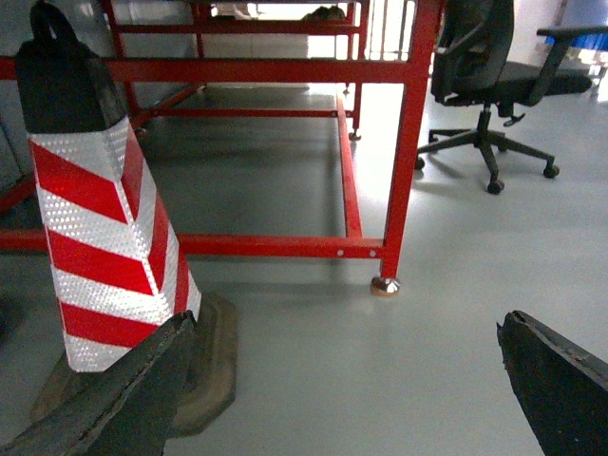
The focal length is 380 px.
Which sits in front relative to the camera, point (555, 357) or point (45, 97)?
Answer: point (555, 357)
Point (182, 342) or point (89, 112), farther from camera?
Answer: point (89, 112)
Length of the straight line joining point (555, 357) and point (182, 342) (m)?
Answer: around 0.08 m
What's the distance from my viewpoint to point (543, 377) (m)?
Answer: around 0.08 m
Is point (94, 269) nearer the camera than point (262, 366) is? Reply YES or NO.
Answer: YES
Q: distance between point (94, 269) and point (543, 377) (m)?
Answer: around 0.65 m
